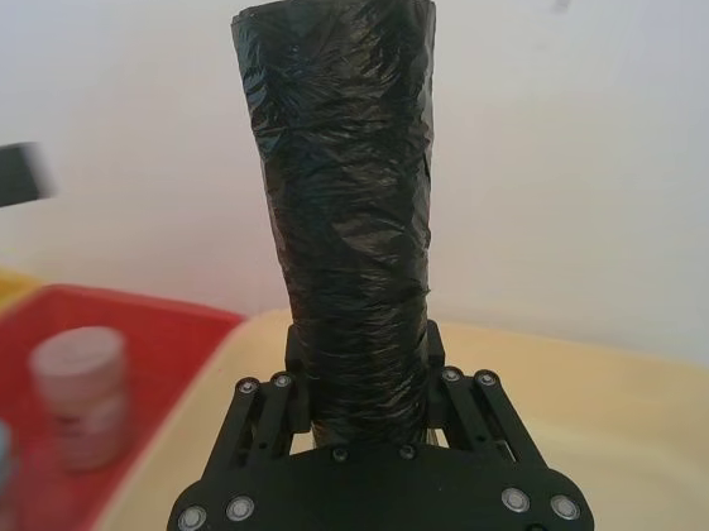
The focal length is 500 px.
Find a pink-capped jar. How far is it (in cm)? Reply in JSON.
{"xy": [80, 366], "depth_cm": 27.3}
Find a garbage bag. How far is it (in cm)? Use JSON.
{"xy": [335, 66], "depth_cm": 10.1}
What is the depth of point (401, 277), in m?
0.124
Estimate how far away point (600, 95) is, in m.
0.303
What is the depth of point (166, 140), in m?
0.408
